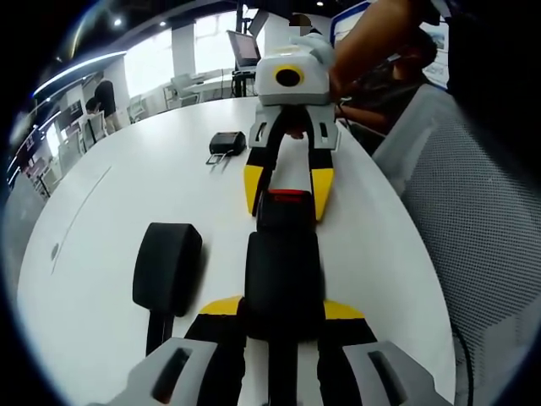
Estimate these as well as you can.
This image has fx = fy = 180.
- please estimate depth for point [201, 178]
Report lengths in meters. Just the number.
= 0.22
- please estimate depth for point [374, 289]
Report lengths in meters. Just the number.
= 0.13
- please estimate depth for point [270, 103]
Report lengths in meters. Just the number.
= 0.17
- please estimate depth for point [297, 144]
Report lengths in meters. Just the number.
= 0.28
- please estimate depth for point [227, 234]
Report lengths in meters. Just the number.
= 0.16
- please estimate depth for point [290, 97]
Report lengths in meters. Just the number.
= 0.16
